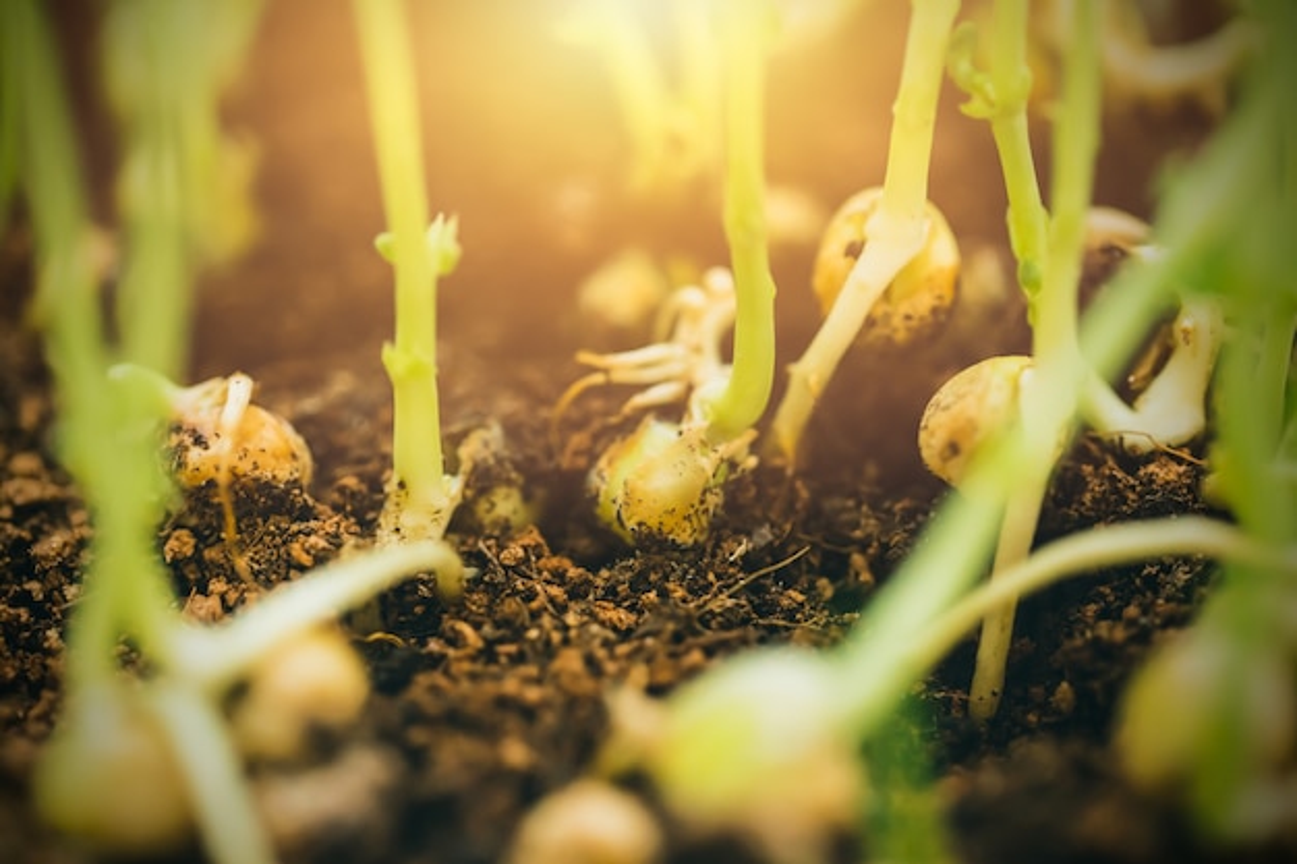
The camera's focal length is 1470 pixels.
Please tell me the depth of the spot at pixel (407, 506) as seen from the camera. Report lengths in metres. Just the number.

0.078

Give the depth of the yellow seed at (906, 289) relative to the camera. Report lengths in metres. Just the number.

0.083

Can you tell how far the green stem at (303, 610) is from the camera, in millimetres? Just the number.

63

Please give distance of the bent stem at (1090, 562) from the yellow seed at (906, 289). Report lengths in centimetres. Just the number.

2.4

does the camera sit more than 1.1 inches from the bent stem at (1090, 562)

Yes

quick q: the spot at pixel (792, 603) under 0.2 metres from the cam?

Yes

